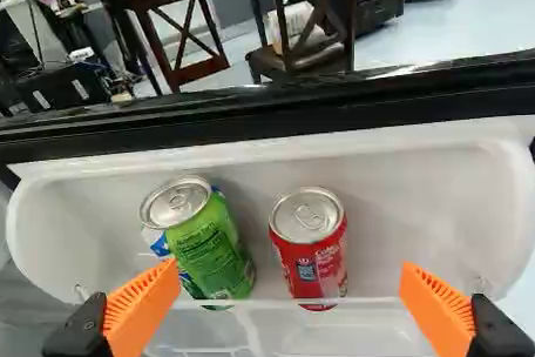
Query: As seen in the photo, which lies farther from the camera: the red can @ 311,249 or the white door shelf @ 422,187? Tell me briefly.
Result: It would be the white door shelf.
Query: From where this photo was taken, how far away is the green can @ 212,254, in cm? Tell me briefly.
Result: I'd estimate 21.0 cm.
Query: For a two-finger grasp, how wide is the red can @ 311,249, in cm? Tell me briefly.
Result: Something like 4.8 cm.
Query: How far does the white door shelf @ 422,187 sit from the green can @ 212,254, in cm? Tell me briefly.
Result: ~16.9 cm
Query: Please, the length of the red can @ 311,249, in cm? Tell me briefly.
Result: About 10.2 cm, I think.
